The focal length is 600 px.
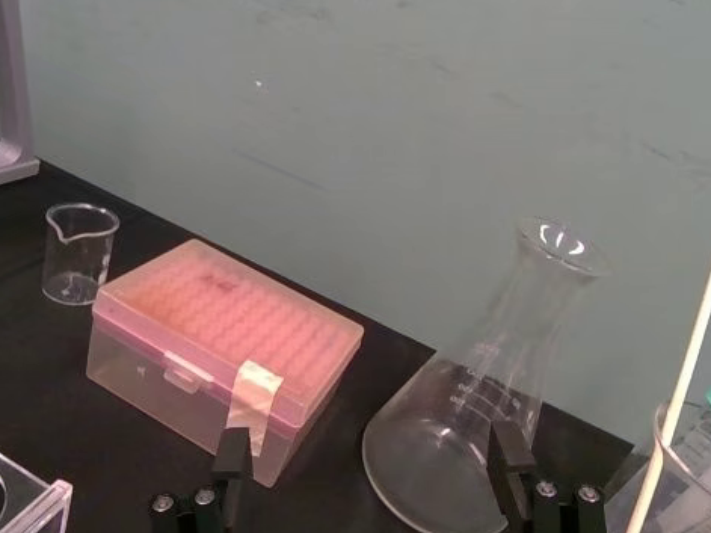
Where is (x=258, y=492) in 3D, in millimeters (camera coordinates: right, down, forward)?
(-45, 105, 280)

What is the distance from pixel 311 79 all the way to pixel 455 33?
0.535ft

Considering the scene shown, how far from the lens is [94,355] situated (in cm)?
29.1

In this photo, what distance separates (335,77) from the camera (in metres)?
0.64

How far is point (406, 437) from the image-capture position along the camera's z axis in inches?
11.68

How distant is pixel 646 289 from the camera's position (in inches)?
24.71

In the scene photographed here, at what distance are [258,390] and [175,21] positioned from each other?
0.56 m

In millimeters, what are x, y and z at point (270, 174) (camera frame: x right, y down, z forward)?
(-102, -112, 711)

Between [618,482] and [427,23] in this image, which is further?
[427,23]

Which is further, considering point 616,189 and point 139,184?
point 139,184

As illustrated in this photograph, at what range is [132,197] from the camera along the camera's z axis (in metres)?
0.79

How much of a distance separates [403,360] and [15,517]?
282mm

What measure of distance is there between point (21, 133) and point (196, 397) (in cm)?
27.8

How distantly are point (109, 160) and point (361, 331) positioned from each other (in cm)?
58.7

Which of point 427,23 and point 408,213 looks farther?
point 408,213

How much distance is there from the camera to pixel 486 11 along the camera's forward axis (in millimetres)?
573

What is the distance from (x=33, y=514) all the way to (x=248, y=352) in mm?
133

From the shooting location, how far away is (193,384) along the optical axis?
26.6cm

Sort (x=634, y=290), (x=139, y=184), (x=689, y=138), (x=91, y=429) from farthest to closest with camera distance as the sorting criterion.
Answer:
(x=139, y=184)
(x=634, y=290)
(x=689, y=138)
(x=91, y=429)

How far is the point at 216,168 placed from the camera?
2.397ft

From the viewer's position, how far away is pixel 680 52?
53.9 centimetres

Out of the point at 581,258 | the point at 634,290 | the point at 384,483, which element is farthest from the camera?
the point at 634,290

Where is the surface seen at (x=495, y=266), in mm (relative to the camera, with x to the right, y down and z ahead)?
(155, -1, 667)
